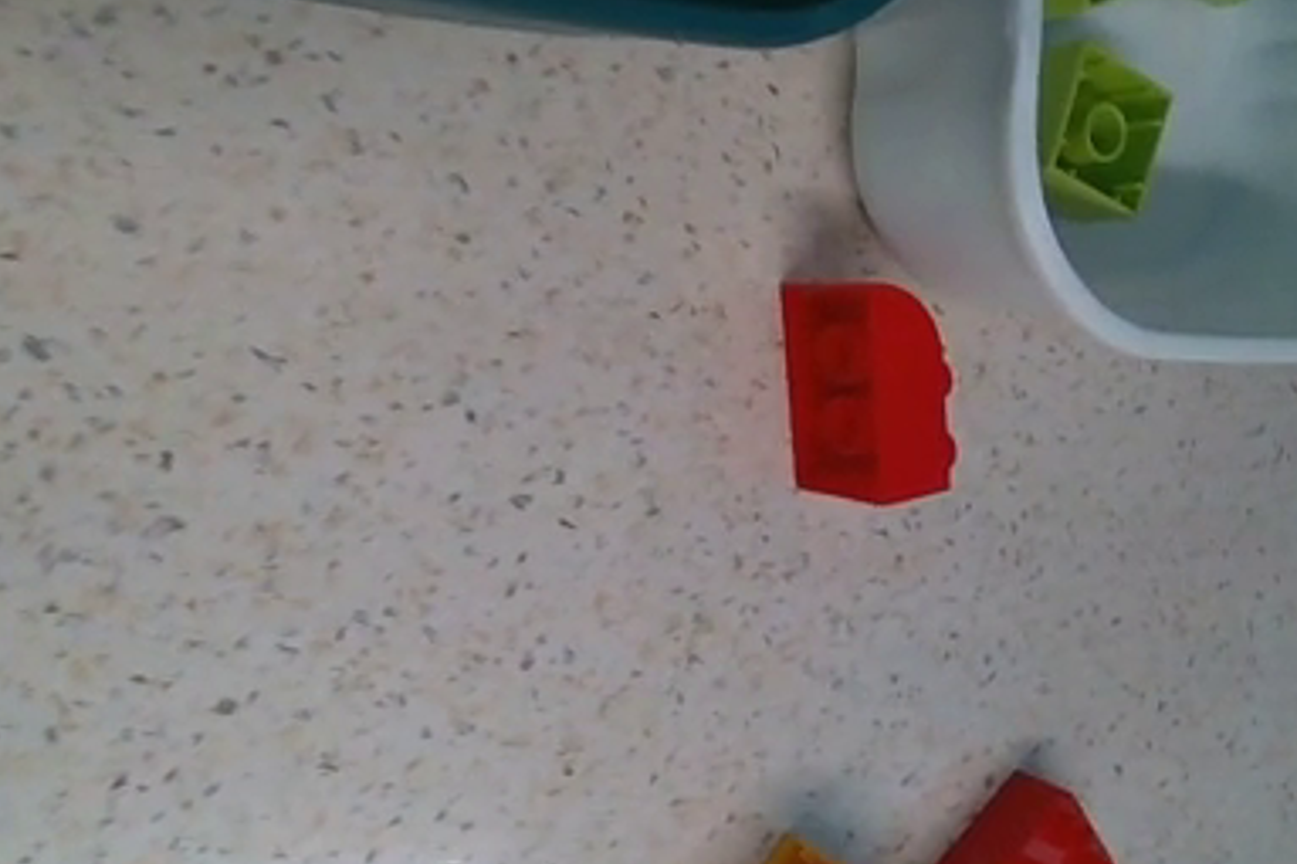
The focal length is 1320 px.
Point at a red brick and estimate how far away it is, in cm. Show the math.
Position in the image: (868, 387)
Edges: (865, 282), (875, 502)
Size in the image = sqrt((875 - 865)**2 + (502 - 282)**2) = 220 px
True size ~ 4.7 cm
Distance = focal length * true size / size in the image = 1320 * 4.7 / 220 = 28.2 cm
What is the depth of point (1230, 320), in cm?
31.7
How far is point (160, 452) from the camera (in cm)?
23.8
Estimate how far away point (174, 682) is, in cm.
24.4
